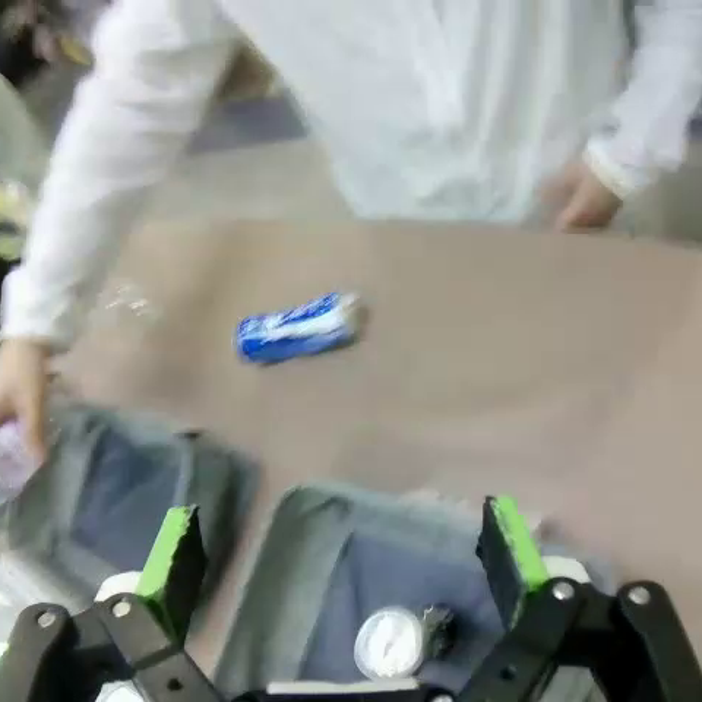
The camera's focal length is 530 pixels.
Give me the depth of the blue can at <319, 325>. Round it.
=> Close to 54 cm.
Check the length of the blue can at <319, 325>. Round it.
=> around 14 cm
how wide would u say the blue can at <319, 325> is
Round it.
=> It's about 5 cm across.
